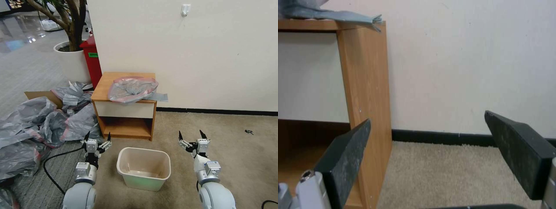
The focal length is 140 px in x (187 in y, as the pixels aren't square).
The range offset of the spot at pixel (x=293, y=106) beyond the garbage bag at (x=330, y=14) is 7 cm.
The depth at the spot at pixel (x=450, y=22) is 57 cm.
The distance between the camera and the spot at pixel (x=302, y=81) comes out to 30 cm.
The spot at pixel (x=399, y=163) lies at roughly 64 cm from the camera.
